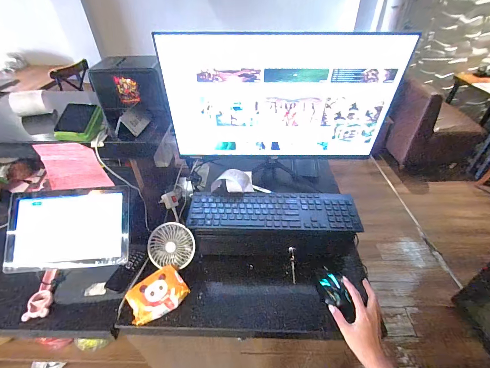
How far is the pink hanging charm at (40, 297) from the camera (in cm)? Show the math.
Opposite edges: (53, 269), (33, 318)
Physical size ≈ 13.3 cm
Apparent size = sqrt((53 - 33)^2 + (318 - 269)^2) = 53 px
Focal length ≈ 250 px
Depth = focal length * physical size / apparent size = 250 * 13.3 / 53 = 62.7 cm
